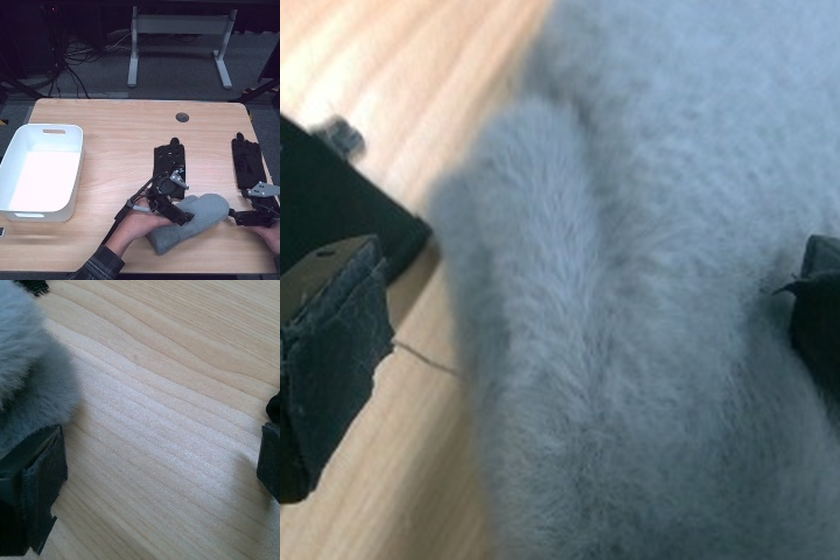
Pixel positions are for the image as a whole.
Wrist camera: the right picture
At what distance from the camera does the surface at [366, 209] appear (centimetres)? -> It's 13.7 cm away.
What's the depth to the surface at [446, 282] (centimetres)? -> Depth: 14.6 cm.
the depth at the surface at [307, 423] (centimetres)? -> Somewhere near 7.2 cm.
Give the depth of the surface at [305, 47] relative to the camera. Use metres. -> 0.163 m or so.
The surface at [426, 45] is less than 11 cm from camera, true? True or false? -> false
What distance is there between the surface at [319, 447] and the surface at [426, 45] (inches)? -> Straight line: 5.6 in.
